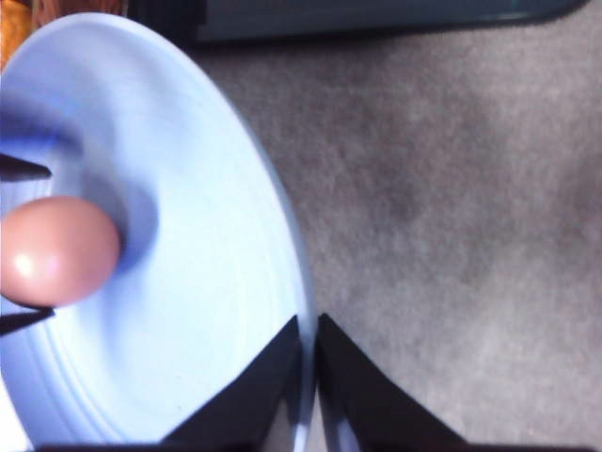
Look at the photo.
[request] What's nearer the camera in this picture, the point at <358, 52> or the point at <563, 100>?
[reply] point at <563, 100>
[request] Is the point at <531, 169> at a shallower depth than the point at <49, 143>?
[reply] Yes.
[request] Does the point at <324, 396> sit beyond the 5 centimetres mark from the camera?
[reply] Yes.
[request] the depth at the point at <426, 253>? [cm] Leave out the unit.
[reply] 17.9
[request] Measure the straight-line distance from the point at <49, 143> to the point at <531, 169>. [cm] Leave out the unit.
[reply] 19.6
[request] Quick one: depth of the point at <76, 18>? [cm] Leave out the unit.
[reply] 12.7
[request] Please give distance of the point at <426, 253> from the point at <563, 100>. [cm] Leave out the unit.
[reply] 7.5
